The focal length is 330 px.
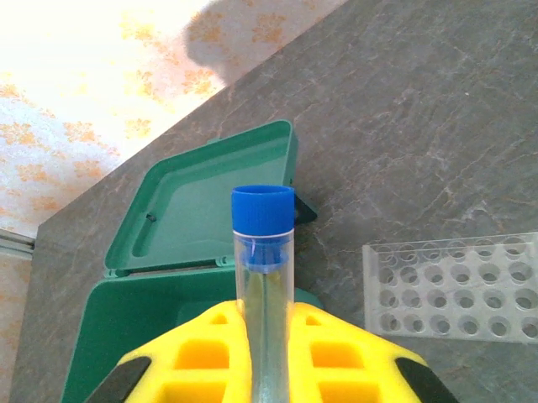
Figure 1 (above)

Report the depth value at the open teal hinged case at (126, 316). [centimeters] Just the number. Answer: 36.0
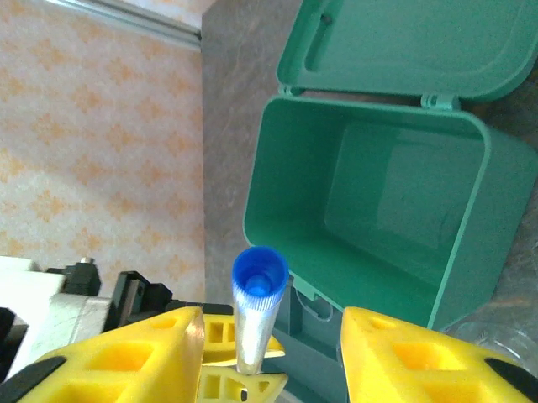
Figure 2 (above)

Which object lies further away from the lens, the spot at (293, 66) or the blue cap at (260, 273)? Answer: spot at (293, 66)
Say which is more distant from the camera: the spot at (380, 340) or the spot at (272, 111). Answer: spot at (272, 111)
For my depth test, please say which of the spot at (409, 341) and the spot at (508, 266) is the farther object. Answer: spot at (508, 266)
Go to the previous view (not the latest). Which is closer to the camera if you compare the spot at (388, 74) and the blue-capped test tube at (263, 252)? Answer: blue-capped test tube at (263, 252)
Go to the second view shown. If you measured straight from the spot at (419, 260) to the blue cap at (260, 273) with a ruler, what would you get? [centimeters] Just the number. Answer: 28.5
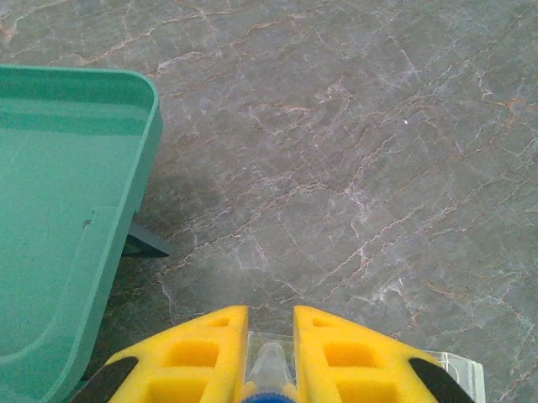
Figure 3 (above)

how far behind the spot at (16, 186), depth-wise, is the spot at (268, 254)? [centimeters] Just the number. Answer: 6.0
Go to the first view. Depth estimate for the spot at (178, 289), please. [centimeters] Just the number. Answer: 34.1
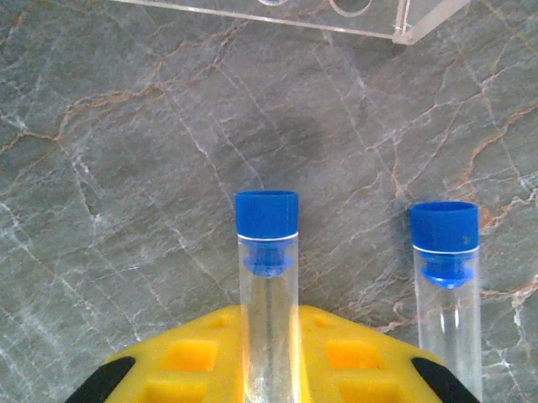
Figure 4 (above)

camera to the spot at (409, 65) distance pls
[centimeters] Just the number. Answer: 8.6
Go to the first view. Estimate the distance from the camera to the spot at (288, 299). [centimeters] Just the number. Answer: 8.5
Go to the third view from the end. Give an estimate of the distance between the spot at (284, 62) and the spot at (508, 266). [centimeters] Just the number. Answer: 27.4
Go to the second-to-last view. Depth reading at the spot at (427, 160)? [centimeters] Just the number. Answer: 24.6
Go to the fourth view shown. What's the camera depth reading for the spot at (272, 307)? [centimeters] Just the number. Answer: 8.2
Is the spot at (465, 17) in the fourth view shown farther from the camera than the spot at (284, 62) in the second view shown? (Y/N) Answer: N
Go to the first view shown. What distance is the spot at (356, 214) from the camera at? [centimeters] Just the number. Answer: 35.1
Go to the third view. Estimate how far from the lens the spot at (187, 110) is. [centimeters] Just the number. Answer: 25.9
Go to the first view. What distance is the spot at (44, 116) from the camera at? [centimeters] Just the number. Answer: 52.4
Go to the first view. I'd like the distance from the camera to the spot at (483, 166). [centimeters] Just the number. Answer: 30.4
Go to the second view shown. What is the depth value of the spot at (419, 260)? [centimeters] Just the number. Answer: 33.0
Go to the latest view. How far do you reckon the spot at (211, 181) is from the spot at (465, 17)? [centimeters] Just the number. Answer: 7.9
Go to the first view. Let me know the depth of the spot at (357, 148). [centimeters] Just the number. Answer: 38.2
